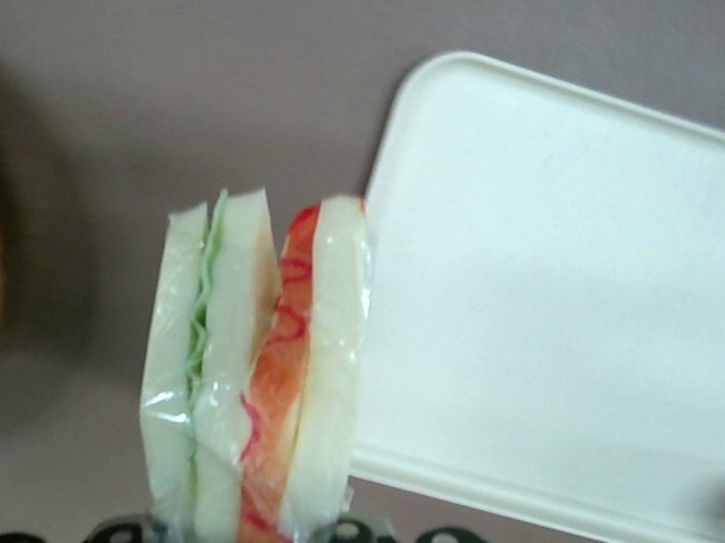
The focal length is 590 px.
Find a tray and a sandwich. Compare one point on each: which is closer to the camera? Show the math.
Tray: pixel (565, 316), depth ≈ 35.6 cm
Sandwich: pixel (255, 394), depth ≈ 11.5 cm
Comparison: 11.5 < 35.6
Closer: sandwich
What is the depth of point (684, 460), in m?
0.384
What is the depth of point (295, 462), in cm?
11.1
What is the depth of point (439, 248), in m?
0.346
